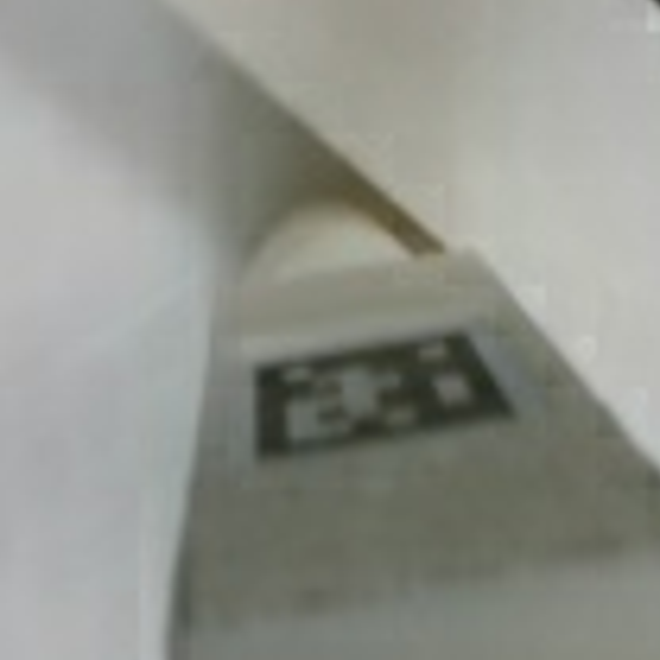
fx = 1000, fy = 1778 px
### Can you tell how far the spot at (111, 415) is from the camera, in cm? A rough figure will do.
Roughly 15cm from the viewpoint.

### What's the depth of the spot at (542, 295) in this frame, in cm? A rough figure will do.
The spot at (542, 295) sits about 13cm away.

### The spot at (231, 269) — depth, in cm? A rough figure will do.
It's roughly 15cm from the lens.

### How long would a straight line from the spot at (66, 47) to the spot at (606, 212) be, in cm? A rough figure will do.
Straight line: 8cm.

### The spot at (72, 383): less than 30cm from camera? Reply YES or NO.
YES

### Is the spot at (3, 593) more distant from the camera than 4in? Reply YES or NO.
YES

